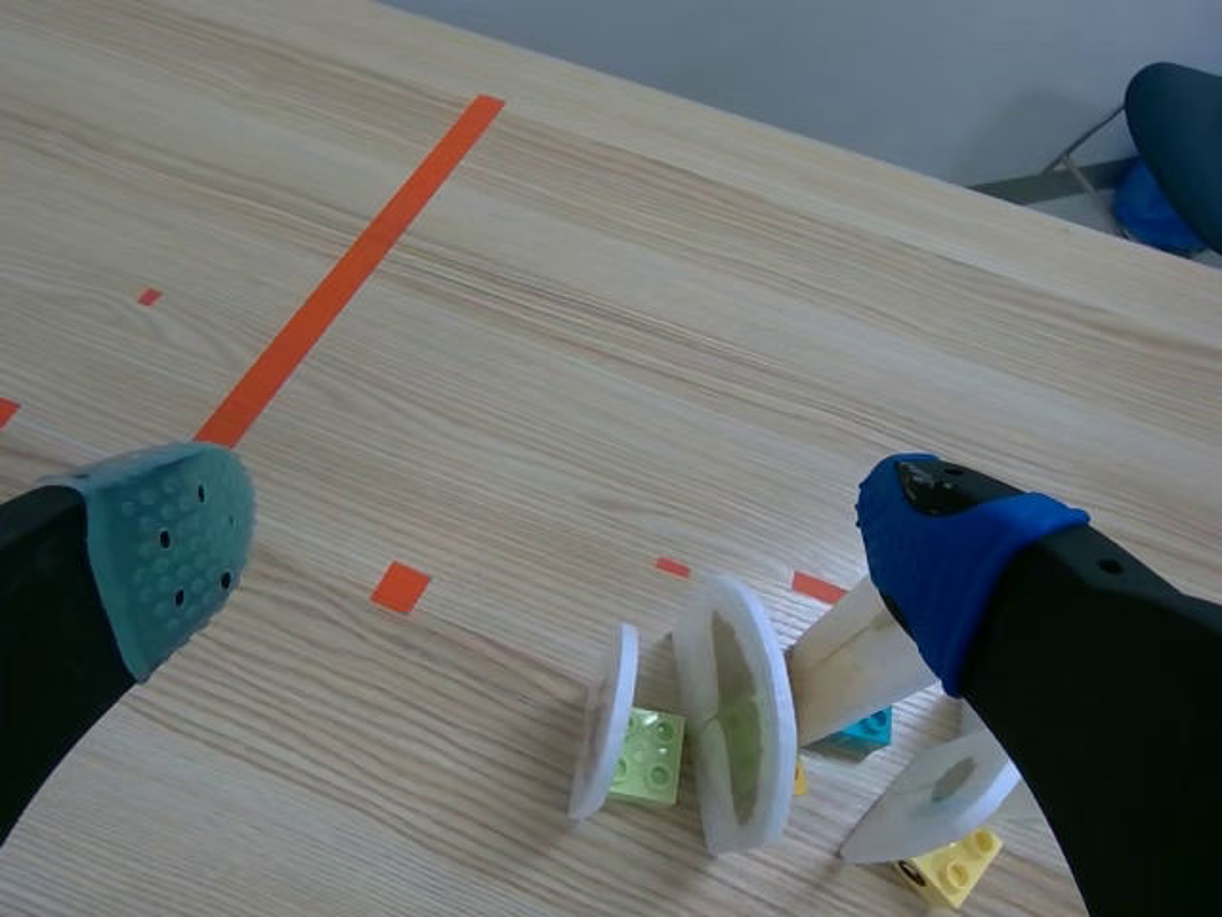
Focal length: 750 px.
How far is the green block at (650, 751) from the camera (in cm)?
26.9
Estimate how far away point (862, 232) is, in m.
0.467
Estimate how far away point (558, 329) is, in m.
0.404
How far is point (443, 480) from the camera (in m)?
0.352
